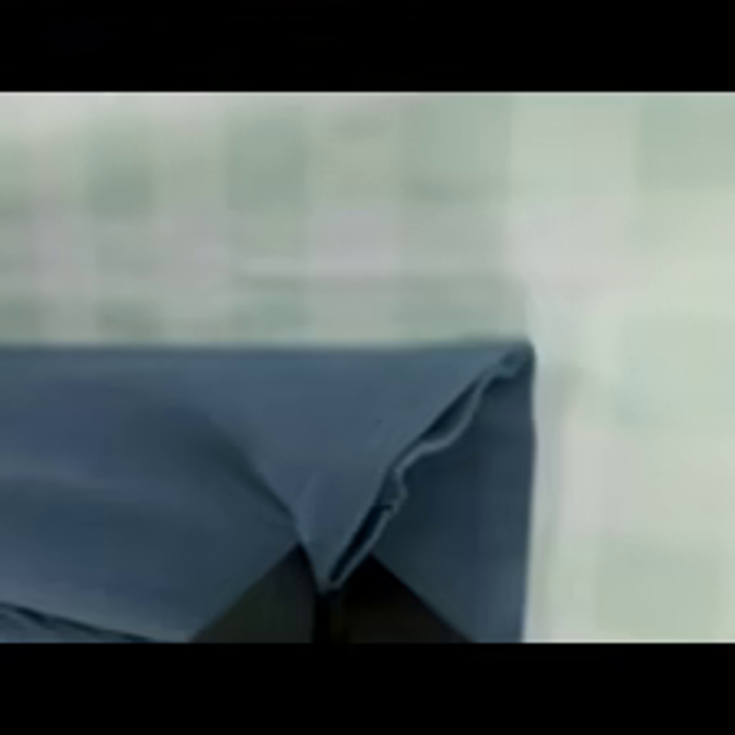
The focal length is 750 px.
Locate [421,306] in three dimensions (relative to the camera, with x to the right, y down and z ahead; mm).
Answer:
(38, -38, 278)

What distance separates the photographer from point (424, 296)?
276mm

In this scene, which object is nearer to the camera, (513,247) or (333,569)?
(333,569)

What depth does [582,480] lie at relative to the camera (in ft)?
0.876

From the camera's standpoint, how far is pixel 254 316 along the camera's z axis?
0.317 m

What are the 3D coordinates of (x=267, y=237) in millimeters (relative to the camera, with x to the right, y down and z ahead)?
(-21, -69, 303)

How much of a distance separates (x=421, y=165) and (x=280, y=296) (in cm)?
7.9

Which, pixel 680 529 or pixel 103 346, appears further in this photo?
pixel 103 346

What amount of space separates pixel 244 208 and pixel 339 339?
0.218 feet

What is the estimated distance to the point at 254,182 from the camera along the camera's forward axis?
29.9 centimetres

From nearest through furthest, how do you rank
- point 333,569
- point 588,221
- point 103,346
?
point 333,569 < point 588,221 < point 103,346

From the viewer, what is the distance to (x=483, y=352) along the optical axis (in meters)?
0.270

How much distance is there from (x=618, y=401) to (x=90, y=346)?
0.797 ft

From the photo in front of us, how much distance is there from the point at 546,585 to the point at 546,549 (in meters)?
0.015

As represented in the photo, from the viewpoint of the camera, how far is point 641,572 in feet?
0.871

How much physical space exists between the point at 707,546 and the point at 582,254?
0.106 meters

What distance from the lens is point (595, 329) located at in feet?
0.817

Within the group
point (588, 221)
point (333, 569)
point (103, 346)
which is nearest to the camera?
point (333, 569)

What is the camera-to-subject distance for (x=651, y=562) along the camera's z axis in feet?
0.863

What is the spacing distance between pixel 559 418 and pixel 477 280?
56 millimetres

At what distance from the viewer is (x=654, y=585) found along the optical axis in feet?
0.868

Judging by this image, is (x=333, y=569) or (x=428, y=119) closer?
(x=333, y=569)

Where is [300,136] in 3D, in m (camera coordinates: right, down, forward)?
(-0.007, -0.103, 0.284)
